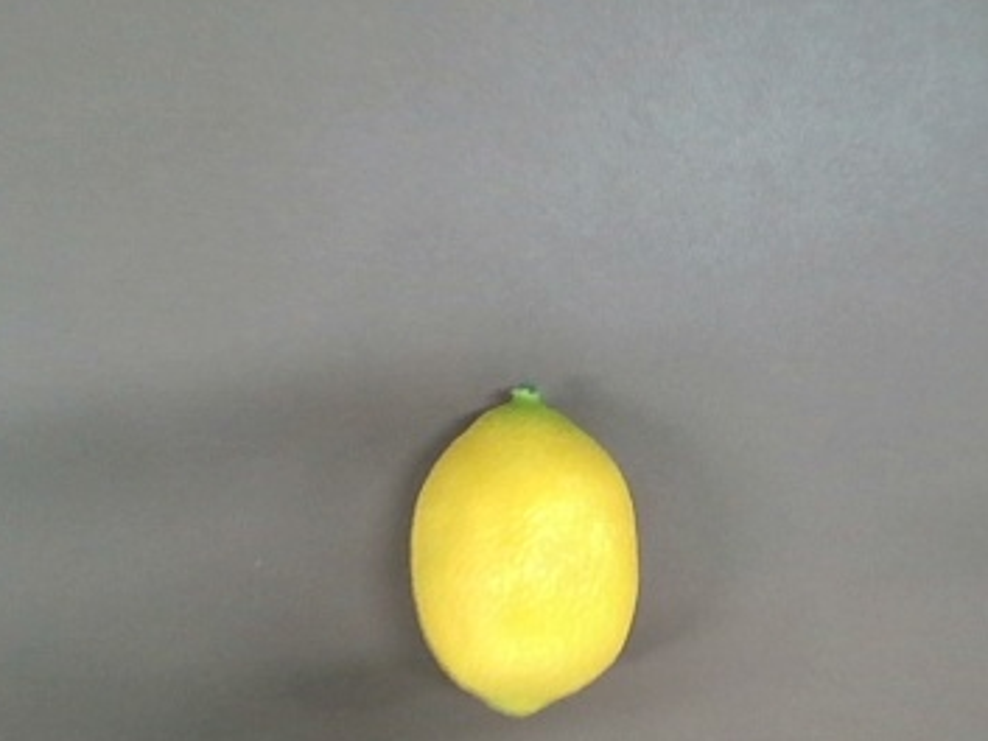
Q1. Width of the yellow lemon please. Use cm. Round it.
A1. The breadth of the yellow lemon is about 7 cm.

Q2. Quick one: depth of the yellow lemon (cm)? Round it.
A2. Seen from the camera, the yellow lemon lies at a depth of 27 cm.

